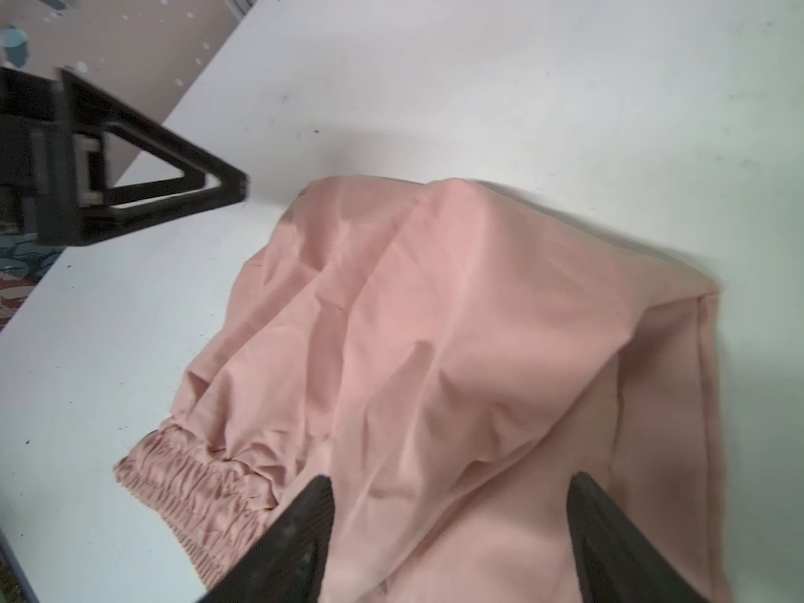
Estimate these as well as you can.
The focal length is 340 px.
how far forward along the gripper's pointing direction is the gathered waistband at pixel (195,485) relative to the finger tips
[A] 15.0cm [B] 9.4cm
Answer:
[B] 9.4cm
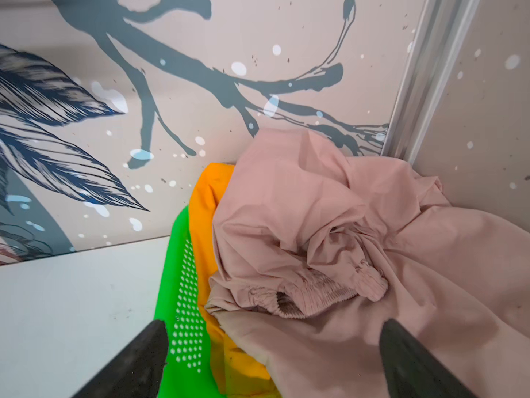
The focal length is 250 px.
how far forward along the gripper's pointing direction is the orange shorts at pixel (205,202) relative to the finger tips
[A] 11.3cm [B] 23.0cm [C] 46.7cm [D] 95.0cm
Answer:
[B] 23.0cm
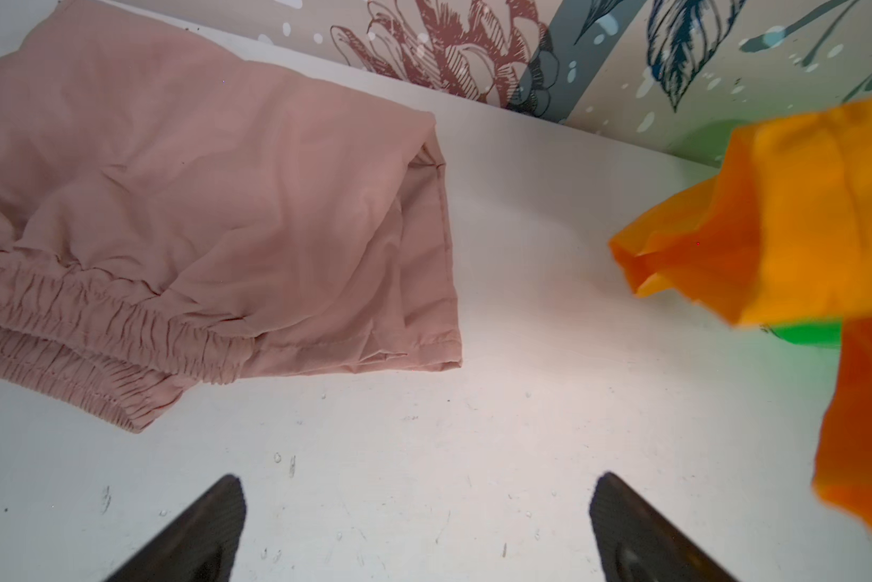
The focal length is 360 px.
how far forward along the gripper's pointing direction is the gathered waistband relative to the finger tips
[A] 6.7cm [B] 10.6cm [C] 16.9cm
Answer:
[B] 10.6cm
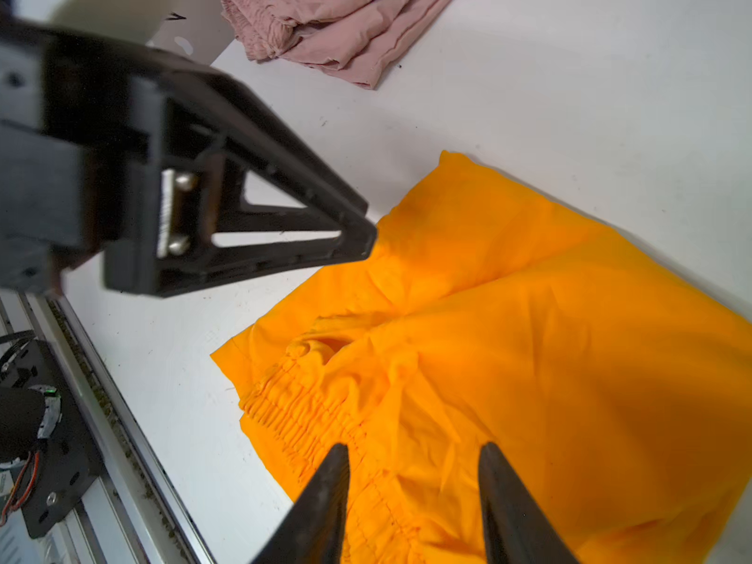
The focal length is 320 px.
how far forward along the gripper's pointing direction is the waistband at pixel (301,419) relative to the finger tips
[A] 17.2cm [B] 1.8cm [C] 8.1cm [D] 3.8cm
Answer:
[C] 8.1cm
